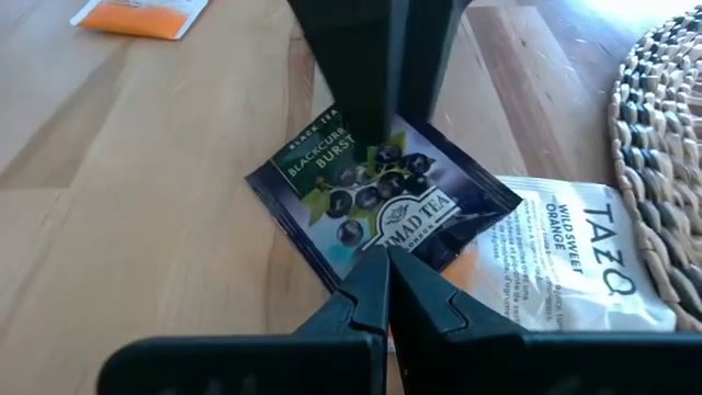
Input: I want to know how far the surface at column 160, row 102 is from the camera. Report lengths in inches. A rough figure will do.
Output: 6 inches
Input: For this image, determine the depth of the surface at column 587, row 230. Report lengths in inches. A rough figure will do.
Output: 5 inches
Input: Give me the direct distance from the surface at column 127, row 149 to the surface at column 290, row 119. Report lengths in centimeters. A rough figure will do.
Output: 7 centimeters
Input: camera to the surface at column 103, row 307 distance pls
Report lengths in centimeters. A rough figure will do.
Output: 11 centimeters
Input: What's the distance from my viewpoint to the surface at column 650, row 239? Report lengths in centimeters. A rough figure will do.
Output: 12 centimeters
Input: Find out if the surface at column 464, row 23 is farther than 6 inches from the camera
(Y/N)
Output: Y
